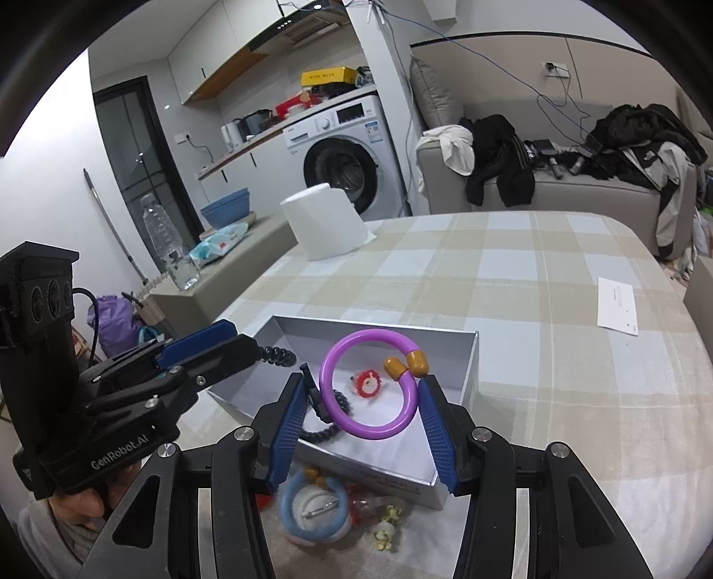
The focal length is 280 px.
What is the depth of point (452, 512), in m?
0.127
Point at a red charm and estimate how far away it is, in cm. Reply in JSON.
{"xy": [366, 384], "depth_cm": 21.5}
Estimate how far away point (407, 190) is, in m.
1.321
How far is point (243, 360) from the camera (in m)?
0.136
